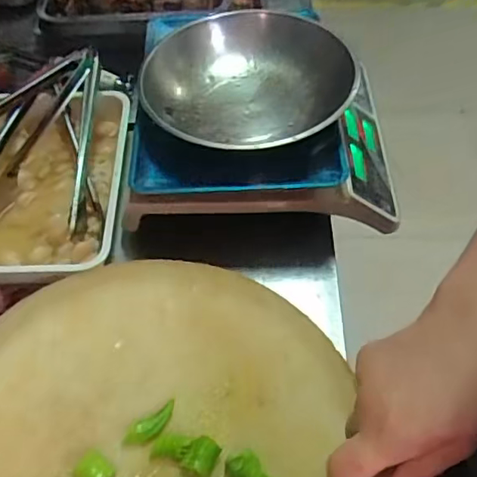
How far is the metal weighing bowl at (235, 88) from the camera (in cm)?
62.6
